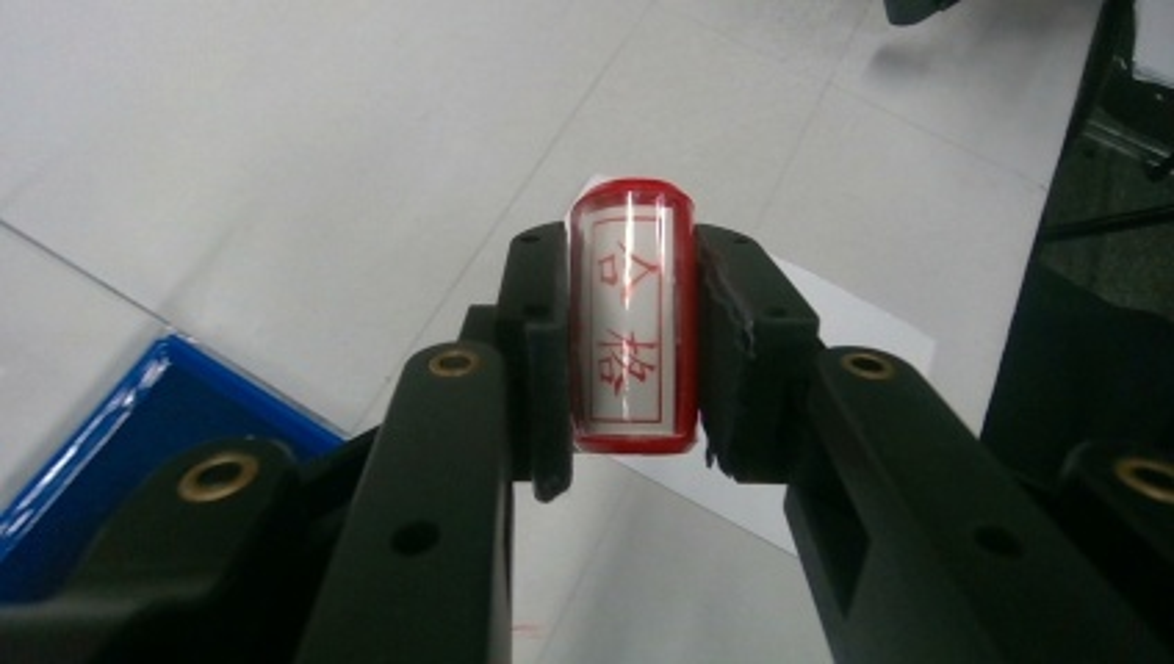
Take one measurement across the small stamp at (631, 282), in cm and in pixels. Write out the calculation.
True size: about 4.7 cm
Edges: (631, 178), (631, 452)
Apparent size = 452 - 178 = 274 px
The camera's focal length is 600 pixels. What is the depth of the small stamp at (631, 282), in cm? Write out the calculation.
Depth = focal length * true size / apparent size = 600 * 4.7 / 274 = 10.3 cm
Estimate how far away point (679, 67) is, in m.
0.275
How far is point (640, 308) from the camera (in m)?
0.101
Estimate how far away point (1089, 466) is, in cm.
6.3
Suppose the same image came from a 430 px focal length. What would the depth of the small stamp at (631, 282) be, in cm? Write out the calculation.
Depth = focal length * true size / apparent size = 430 * 4.7 / 274 = 7.4 cm
